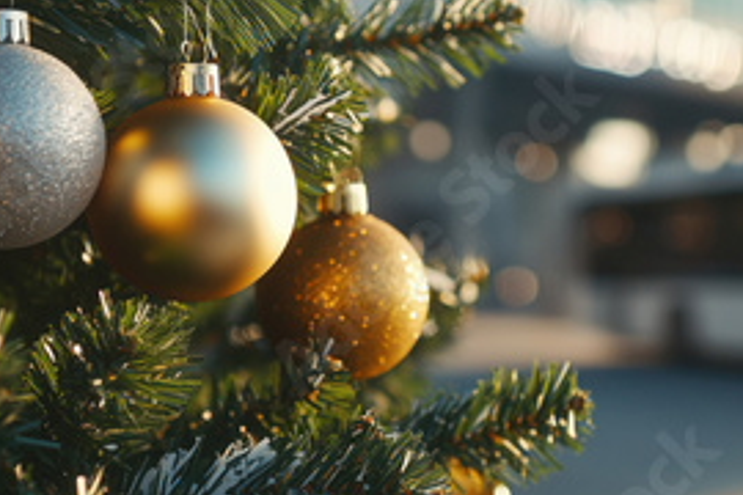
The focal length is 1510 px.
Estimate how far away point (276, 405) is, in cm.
53.1
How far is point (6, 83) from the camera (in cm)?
42.2
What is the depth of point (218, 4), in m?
0.475
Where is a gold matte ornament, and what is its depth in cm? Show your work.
Position in the image: (194, 193)
Edges: (180, 298), (210, 64)
Size in pixels = sqrt((210 - 180)^2 + (298 - 64)^2) = 236 px
Real size: about 7.1 cm
Depth = focal length * real size / size in pixels = 1510 * 7.1 / 236 = 45.4 cm
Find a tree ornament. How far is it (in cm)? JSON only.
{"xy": [1, 138], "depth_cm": 41.9}
